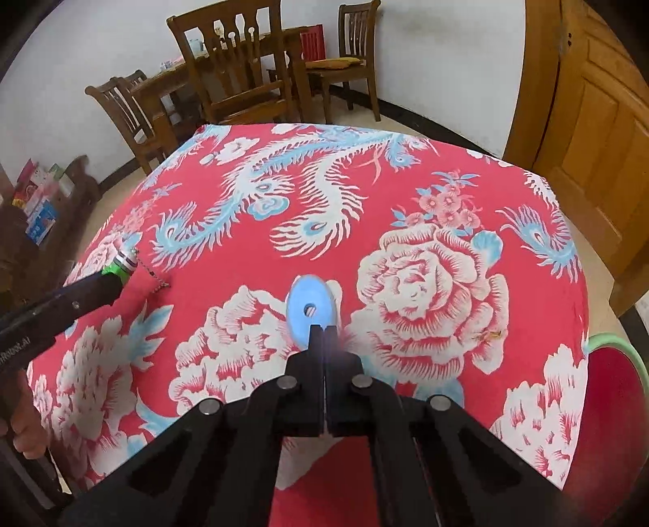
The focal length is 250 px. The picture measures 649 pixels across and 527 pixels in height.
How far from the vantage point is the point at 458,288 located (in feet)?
0.48

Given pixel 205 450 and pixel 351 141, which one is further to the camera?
pixel 351 141

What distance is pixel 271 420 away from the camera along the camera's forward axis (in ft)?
0.19

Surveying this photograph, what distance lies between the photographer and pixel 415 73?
1.07 meters

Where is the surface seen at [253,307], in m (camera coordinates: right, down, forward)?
(-0.046, 0.026, 0.159)

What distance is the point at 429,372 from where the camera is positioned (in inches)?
4.76

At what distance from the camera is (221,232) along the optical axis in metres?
0.21

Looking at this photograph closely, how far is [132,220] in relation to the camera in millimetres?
252

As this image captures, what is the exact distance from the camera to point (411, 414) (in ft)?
0.21

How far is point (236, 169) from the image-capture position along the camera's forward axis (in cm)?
26.9

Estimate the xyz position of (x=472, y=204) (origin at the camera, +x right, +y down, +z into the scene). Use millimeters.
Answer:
(135, -57, 191)

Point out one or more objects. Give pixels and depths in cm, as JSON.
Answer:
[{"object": "tilted blue disc", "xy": [310, 310], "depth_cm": 14.9}]

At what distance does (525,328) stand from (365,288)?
11.7 cm

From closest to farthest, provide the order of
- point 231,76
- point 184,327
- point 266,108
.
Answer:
1. point 184,327
2. point 231,76
3. point 266,108

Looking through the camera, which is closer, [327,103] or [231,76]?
[231,76]

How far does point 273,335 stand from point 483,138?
4.555 feet

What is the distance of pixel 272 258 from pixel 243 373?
86 millimetres

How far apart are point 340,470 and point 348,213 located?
0.18 m
